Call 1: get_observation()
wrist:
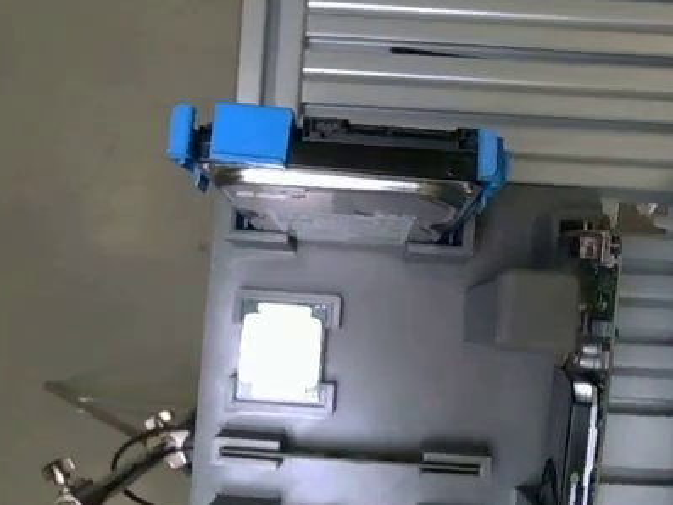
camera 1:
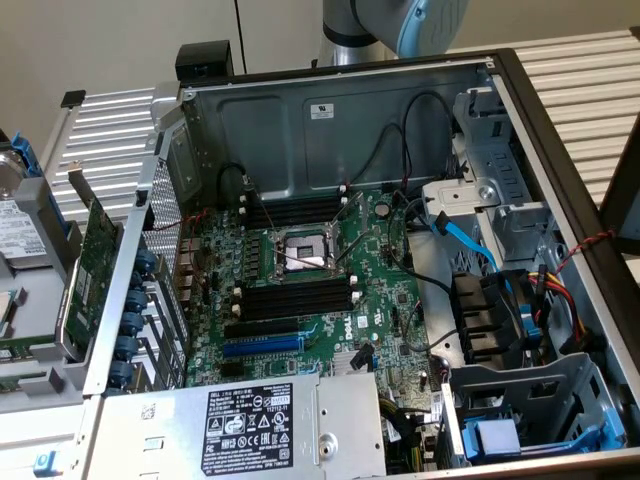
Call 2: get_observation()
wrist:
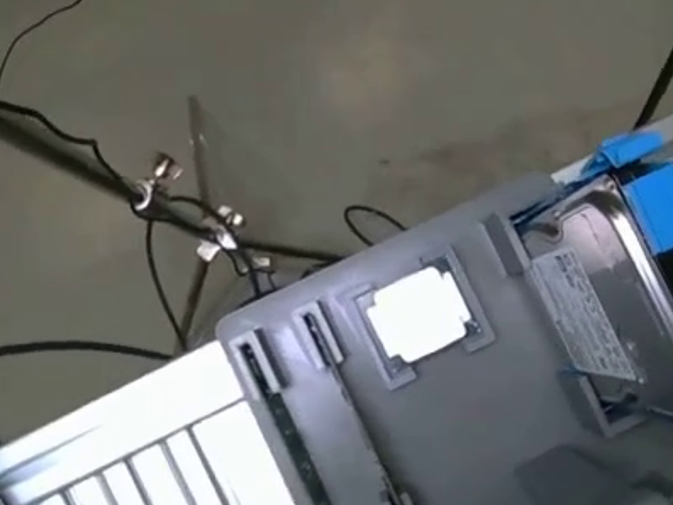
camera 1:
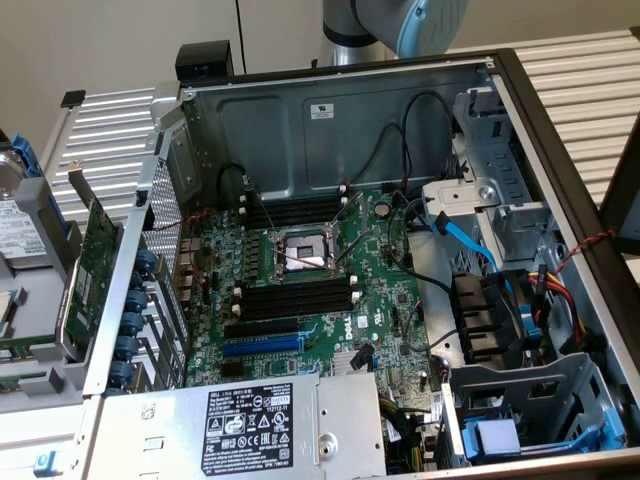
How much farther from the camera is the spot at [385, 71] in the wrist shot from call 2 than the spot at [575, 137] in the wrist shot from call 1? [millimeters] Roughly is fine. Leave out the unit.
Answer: 900
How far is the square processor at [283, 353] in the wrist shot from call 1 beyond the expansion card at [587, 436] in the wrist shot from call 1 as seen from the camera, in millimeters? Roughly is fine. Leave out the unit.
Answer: 74
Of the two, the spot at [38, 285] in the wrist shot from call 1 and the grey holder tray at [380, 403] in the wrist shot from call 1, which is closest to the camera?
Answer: grey holder tray at [380, 403] in the wrist shot from call 1
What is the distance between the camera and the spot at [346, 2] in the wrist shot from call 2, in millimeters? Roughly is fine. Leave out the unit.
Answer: 1307
